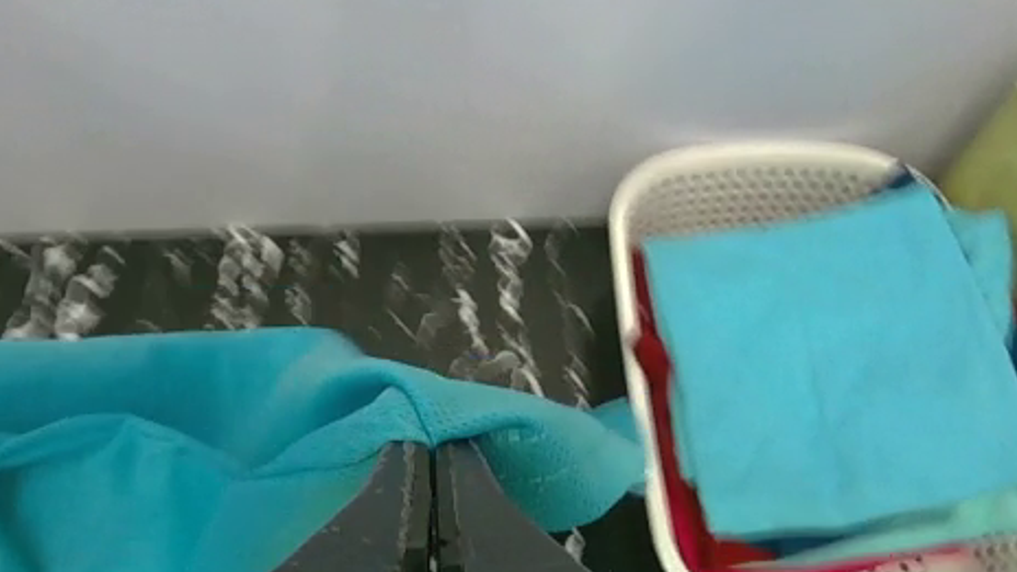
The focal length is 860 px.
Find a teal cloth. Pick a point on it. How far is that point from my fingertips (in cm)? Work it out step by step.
Where the fingertips would meet: pixel (432, 445), depth ≈ 14.9 cm
Teal cloth: pixel (851, 395), depth ≈ 51.5 cm
Ahead = object depth − fingertip depth = 51.5 − 14.9 = 36.6 cm
Right of the fingertips ≈ 24.8 cm
Down from the fingertips ≈ 1.8 cm
Straight-line distance = √(ahead² + right² + down²) = √(36.6² + 24.8² + 1.8²) = 44.2 cm
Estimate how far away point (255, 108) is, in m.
0.592
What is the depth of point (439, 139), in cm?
62.3
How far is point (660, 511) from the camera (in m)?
0.493
